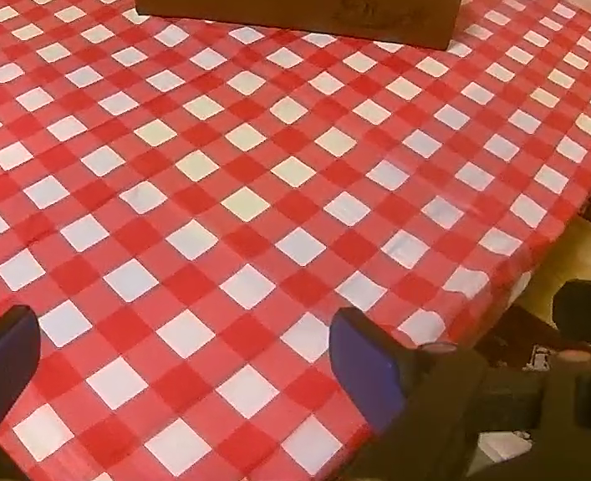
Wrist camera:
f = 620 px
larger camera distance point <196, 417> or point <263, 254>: point <263, 254>
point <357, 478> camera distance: 7.0 centimetres
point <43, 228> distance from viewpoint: 42.3 centimetres
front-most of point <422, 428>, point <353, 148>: point <422, 428>
